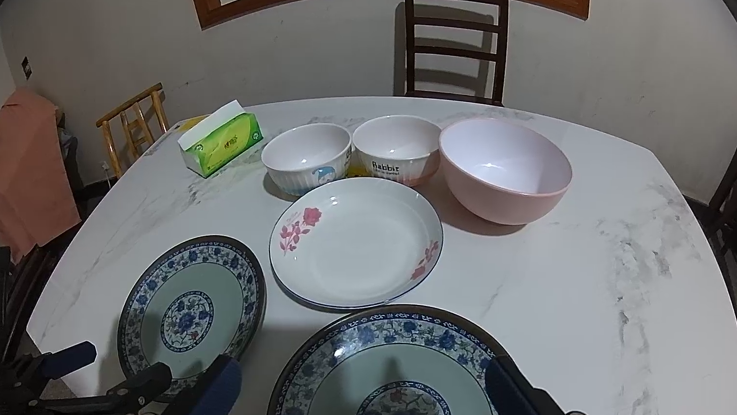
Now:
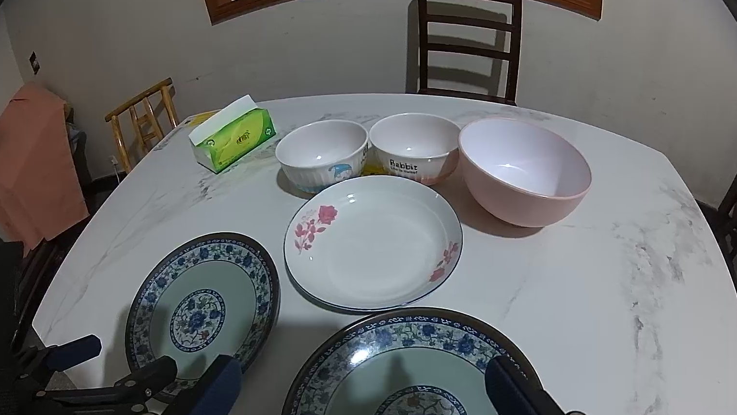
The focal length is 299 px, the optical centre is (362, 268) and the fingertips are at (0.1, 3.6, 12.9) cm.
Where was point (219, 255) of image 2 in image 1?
[207, 257]
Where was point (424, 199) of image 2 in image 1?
[406, 199]
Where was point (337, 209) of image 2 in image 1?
[322, 211]
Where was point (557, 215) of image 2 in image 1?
[539, 212]
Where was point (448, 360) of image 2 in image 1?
[429, 356]
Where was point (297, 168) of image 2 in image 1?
[283, 172]
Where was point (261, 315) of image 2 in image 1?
[247, 315]
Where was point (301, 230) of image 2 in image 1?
[286, 232]
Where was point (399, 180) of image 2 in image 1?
[381, 181]
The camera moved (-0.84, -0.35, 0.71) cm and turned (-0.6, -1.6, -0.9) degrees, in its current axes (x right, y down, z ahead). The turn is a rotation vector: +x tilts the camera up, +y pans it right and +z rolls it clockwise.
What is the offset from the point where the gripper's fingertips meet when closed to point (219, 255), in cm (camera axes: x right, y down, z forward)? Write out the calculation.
In image 1: (207, 257)
Lens distortion: too large to triangulate
Depth ≈ 31.4 cm
Right of the camera ≈ -16.4 cm
Down from the camera ≈ -1.5 cm
Offset = (right, down, depth) − fingertips = (-16.4, -1.5, 31.4) − (0.1, 3.6, 12.9) = (-16.5, -5.1, 18.5) cm
Is that point where the fingertips would close? no
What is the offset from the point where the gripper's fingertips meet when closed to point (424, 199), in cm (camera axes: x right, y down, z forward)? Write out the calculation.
In image 1: (406, 199)
Lens distortion: small
With the camera's turn undone = (406, 199) rotated by (0.6, 1.6, 0.9) degrees = (416, 196)
Disparity in x = 416 − 424 = -8 px, too small to triangulate
Depth ≈ 31.0 cm
Right of the camera ≈ 6.6 cm
Down from the camera ≈ -7.4 cm
Offset = (right, down, depth) − fingertips = (6.6, -7.4, 31.0) − (0.1, 3.6, 12.9) = (6.5, -11.0, 18.1) cm
Is that point where the fingertips would close? no
